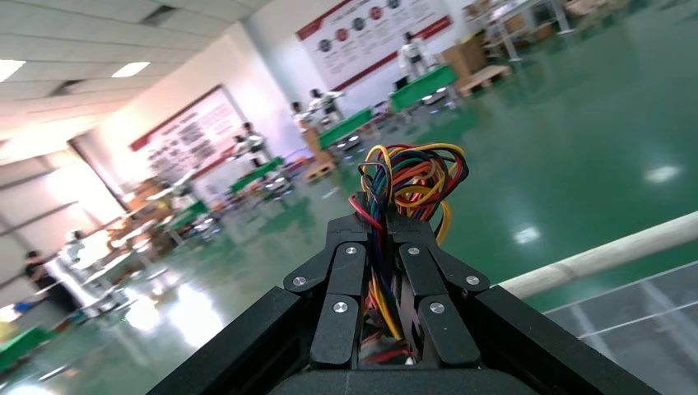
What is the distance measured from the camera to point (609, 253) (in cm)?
41.9

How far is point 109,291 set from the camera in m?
4.702

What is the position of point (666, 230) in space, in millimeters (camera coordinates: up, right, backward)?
(-33, 361, -408)

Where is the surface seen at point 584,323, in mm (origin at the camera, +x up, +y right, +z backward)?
(-146, 277, -422)

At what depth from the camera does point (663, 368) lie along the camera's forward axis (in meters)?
0.363

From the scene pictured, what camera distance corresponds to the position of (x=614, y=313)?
0.413m

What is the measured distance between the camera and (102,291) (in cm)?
468.2

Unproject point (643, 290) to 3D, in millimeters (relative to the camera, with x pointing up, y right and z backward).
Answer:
(-100, 325, -397)

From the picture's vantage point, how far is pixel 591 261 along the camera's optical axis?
42.2 centimetres

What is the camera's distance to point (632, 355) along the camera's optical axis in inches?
15.11

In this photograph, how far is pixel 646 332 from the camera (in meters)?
0.394

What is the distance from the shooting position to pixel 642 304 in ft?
1.320
